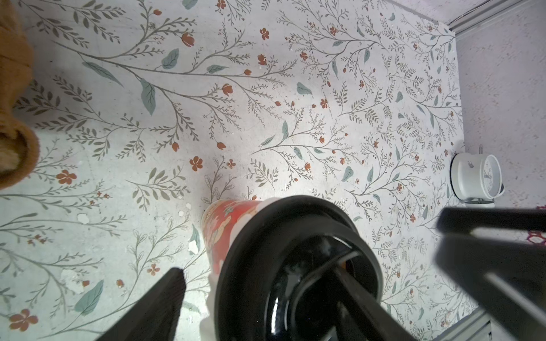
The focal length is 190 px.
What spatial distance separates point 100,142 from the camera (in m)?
0.198

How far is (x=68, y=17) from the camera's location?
190 millimetres

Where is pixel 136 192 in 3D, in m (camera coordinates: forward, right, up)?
(0.208, -0.134, -0.024)

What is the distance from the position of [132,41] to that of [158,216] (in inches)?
7.27

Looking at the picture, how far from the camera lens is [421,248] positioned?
15.22 inches

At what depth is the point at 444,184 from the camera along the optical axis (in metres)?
0.423

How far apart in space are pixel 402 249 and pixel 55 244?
511 mm

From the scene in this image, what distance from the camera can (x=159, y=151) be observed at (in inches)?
8.56

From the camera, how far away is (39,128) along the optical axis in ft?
0.591

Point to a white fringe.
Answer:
[210,292]

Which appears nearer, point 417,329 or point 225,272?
point 225,272

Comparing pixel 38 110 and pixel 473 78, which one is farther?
pixel 473 78

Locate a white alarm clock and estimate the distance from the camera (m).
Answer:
(478, 177), 0.449 m

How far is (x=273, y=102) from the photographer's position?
0.272 meters

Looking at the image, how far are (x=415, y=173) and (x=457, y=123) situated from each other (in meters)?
0.194

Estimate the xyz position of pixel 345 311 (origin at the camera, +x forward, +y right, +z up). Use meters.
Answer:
(0.080, 0.036, -0.056)

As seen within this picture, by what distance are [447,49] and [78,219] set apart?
2.415ft

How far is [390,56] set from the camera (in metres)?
0.369

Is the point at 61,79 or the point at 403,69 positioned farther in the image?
the point at 403,69

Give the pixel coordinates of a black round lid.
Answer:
(266, 236)
